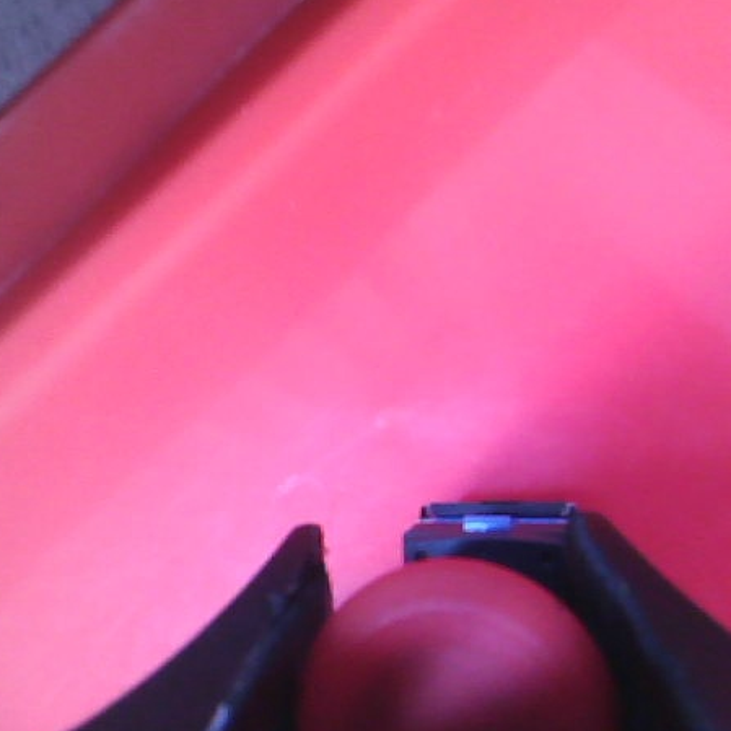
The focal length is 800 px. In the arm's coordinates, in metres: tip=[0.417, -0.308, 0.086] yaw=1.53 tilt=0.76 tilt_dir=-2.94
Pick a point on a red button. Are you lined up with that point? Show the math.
Red button: pixel (469, 668)
Spot straight below the gripper: (460, 582)
Offset right in the picture ≈ 0.006 m
Offset up in the picture ≈ -0.012 m
Picture right, in the arm's axes = (cos(yaw), sin(yaw)) = (cos(1.53), sin(1.53)) = (0.041, 0.999)
Picture up, in the arm's axes = (-sin(yaw), cos(yaw)) = (-0.999, 0.041)
Move = offset right × picture right + offset up × picture up = 0.006 × (0.041, 0.999) + (-0.012) × (-0.999, 0.041) = (0.012, 0.006) m
Goal = tip + move = (0.417, -0.308) + (0.012, 0.006) = (0.429, -0.302) m
Distance to move = √(0.012² + 0.006²) = 0.013 m
Lined up (within 0.02 m)? 0.013 < 0.02, so yes
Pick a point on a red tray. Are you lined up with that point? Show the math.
Red tray: pixel (575, 235)
Spot straight below the gripper: (460, 582)
Offset right in the picture ≈ 0.019 m
Offset up in the picture ≈ 0.084 m
Picture right, in the arm's axes = (cos(yaw), sin(yaw)) = (cos(1.53), sin(1.53)) = (0.041, 0.999)
Picture up, in the arm's axes = (-sin(yaw), cos(yaw)) = (-0.999, 0.041)
Move = offset right × picture right + offset up × picture up = 0.019 × (0.041, 0.999) + 0.084 × (-0.999, 0.041) = (-0.083, 0.022) m
Goal = tip + move = (0.417, -0.308) + (-0.083, 0.022) = (0.334, -0.286) m
Distance to move = √((-0.083)² + 0.022²) = 0.086 m
Lined up (within 0.02 m)? 0.086 ≥ 0.02, so no
